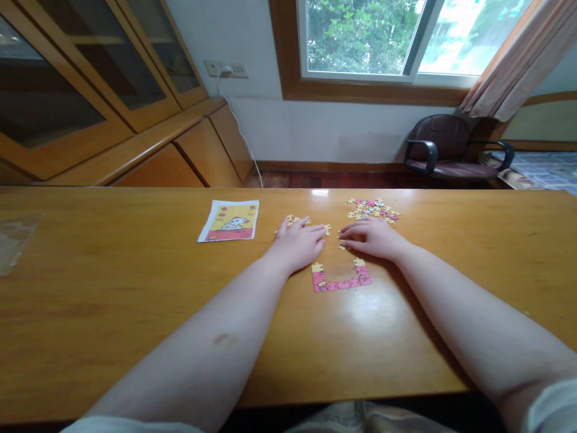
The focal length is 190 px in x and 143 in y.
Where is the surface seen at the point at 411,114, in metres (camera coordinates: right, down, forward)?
(0.984, -1.105, 1.346)

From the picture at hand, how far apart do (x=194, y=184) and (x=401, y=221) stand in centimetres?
99.6

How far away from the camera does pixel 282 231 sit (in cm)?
37.0

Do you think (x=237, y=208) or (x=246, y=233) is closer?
(x=246, y=233)

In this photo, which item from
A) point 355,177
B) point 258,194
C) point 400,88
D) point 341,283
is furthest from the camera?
point 355,177

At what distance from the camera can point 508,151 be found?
950 mm

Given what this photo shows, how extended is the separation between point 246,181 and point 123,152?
0.928 metres

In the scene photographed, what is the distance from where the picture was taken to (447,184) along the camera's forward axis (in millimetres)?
1347

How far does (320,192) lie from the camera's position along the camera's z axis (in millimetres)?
515

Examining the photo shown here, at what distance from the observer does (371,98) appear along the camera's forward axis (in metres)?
1.269

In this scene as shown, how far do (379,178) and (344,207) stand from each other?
146.5cm

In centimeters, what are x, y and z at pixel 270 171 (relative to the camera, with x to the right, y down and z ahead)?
(-16.4, -59.7, 193.3)

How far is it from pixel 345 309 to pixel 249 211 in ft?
1.119

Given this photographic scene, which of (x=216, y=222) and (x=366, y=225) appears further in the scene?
(x=216, y=222)

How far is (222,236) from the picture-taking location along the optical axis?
430 millimetres

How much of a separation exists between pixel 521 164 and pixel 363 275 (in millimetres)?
1747

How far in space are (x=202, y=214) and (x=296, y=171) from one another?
5.017 ft

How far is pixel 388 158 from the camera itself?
1.705 metres

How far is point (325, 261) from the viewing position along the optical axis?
13.88 inches

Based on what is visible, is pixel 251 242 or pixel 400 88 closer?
pixel 251 242

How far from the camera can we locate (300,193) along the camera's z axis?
521 millimetres

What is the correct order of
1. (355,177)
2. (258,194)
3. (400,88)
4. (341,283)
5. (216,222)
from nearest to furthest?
(341,283)
(216,222)
(258,194)
(400,88)
(355,177)

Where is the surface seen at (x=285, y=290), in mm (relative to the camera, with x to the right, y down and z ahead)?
(-4, 162, 320)
